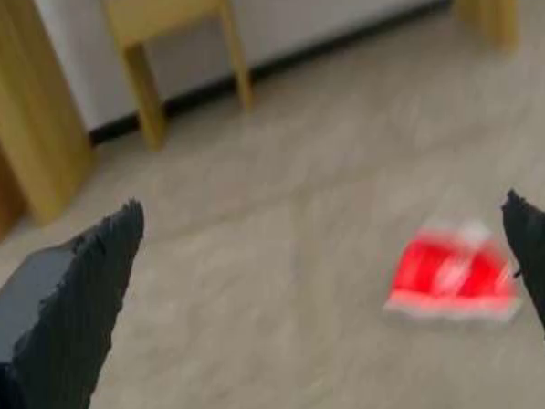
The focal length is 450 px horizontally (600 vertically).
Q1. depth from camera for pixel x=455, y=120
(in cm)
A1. About 95.6 centimetres from the camera.

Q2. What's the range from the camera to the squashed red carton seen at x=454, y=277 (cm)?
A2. The camera is 59.2 centimetres from the squashed red carton seen at x=454, y=277.

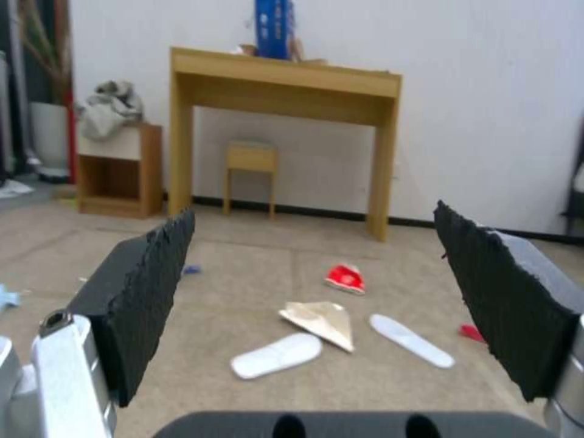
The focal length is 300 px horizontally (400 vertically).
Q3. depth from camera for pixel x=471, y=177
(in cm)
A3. About 227.4 centimetres from the camera.

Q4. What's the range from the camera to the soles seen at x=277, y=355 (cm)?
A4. The camera is 81.1 centimetres from the soles seen at x=277, y=355.

